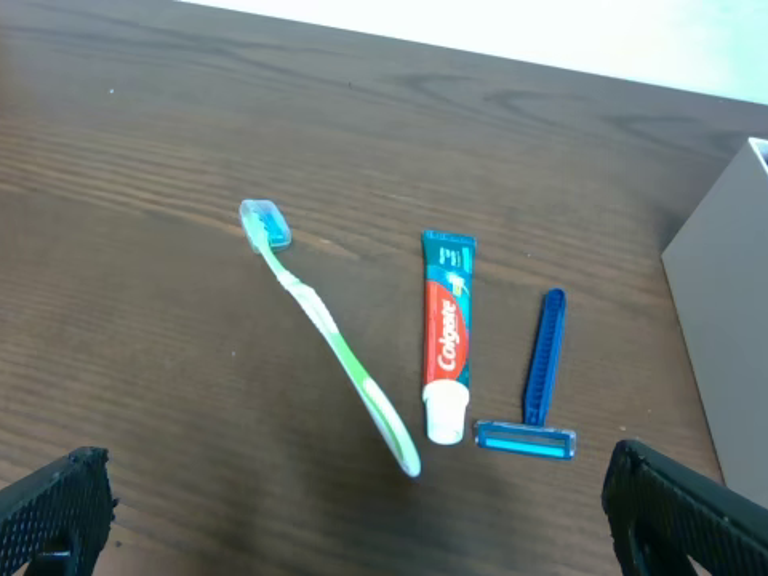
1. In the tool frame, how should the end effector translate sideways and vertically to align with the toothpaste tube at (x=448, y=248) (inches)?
right: 2.4, down: 1.8
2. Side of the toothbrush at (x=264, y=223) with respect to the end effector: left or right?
left
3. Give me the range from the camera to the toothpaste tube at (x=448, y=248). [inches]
12.5
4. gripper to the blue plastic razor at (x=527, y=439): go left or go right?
right
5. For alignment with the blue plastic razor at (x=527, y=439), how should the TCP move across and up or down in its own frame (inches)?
right: 3.3, down: 3.8
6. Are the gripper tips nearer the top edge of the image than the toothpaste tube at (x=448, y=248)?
no
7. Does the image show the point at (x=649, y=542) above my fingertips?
no
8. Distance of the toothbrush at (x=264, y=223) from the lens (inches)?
12.5
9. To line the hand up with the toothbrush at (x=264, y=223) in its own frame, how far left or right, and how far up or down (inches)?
left: 2.0, down: 1.2
